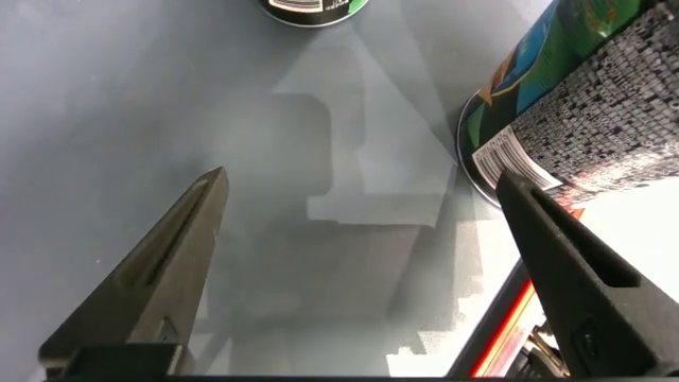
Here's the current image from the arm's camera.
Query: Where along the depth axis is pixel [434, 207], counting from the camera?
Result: 0.152 m
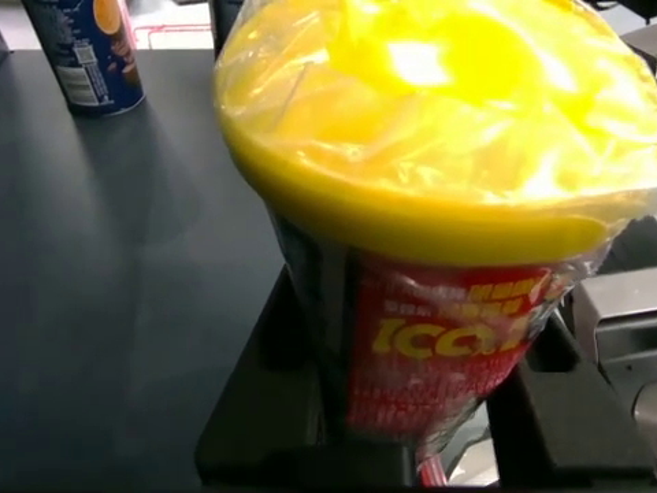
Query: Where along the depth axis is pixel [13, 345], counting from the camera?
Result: 0.266 m
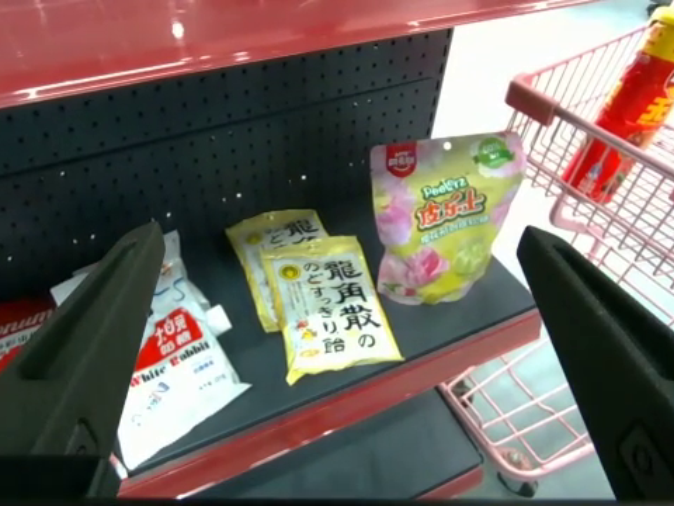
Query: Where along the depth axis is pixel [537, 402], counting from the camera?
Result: 1.034 m
